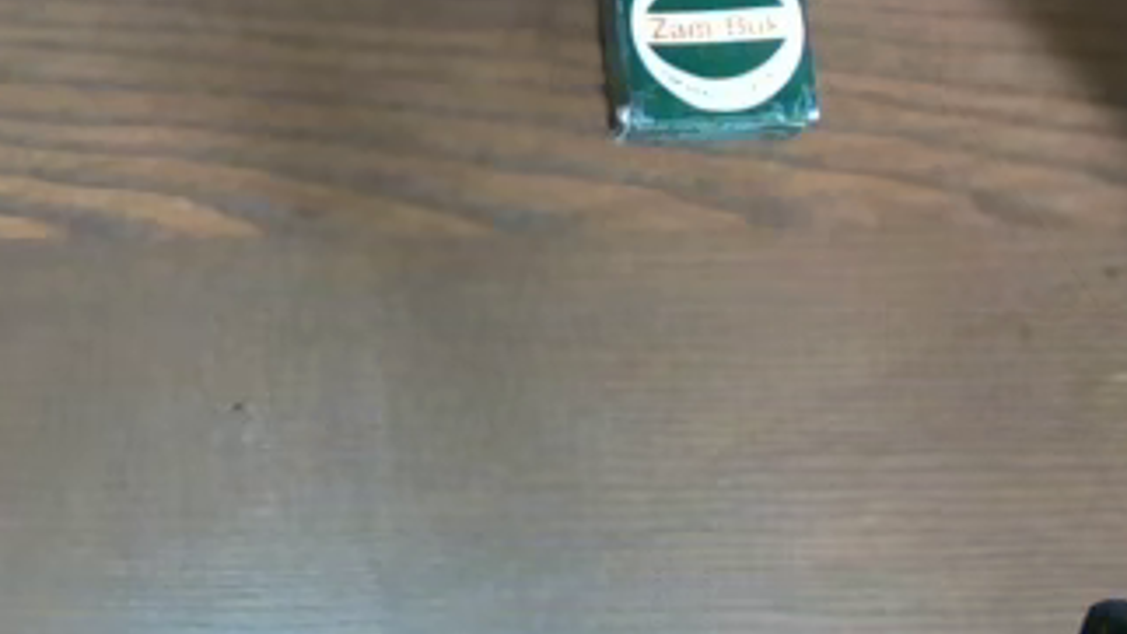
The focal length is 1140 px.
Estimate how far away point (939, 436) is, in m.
0.374
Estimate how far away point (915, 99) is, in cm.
39.2
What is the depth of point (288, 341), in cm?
35.9
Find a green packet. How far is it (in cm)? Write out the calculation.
Position in the image: (708, 43)
Opposite edges: (608, 41), (807, 34)
Size in the image = √((807 − 608)² + (41 − 34)²) = 199 px
Actual size ≈ 6.4 cm
Depth = focal length × actual size / size in the image = 1140 × 6.4 / 199 = 36.7 cm
